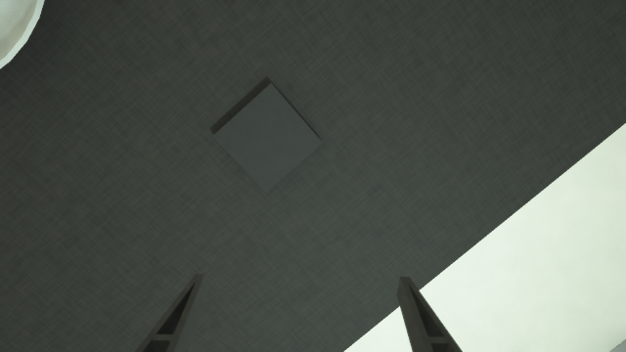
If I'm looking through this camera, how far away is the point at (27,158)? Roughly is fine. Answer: It's 0.23 meters away.
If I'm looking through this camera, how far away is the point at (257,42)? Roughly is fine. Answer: It's 0.23 meters away.
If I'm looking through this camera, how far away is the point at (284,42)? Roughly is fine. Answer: It's 0.23 meters away.
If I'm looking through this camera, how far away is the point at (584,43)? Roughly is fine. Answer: It's 0.26 meters away.
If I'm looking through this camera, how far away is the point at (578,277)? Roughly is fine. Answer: It's 1.38 meters away.
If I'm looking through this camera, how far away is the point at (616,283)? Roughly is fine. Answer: It's 1.41 meters away.
